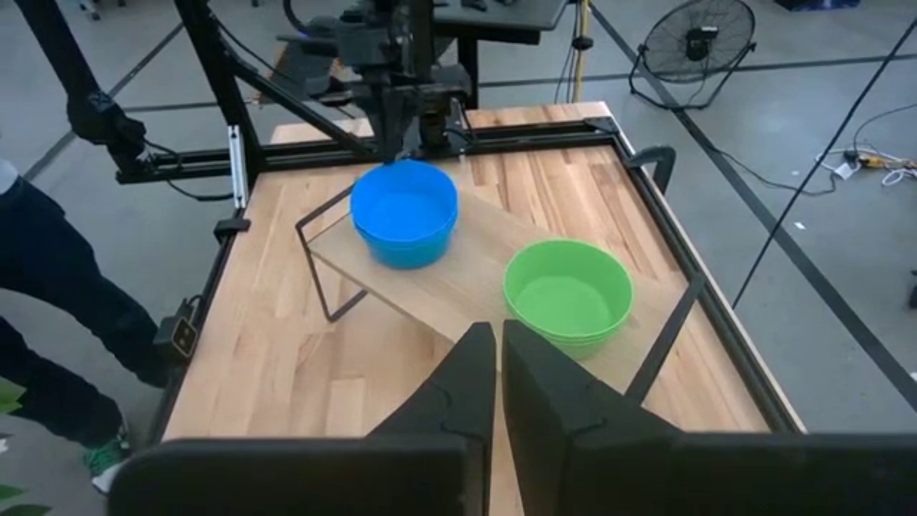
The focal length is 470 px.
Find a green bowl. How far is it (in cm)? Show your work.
Location: (568, 287)
Opposite edges: (517, 254), (619, 326)
Apparent size = √((619 − 517)² + (326 − 254)²) = 125 px
True size ≈ 11.8 cm
Distance = focal length × true size / apparent size = 470 × 11.8 / 125 = 44.4 cm
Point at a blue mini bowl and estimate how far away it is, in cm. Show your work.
Location: (406, 195)
Opposite edges: (351, 214), (456, 214)
Apparent size = 456 − 351 = 105 px
True size ≈ 12.3 cm
Distance = focal length × true size / apparent size = 470 × 12.3 / 105 = 55.1 cm
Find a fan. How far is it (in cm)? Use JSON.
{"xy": [695, 48], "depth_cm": 256.9}
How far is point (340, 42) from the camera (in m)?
0.462
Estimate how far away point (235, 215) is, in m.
0.844
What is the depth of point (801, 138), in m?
2.458
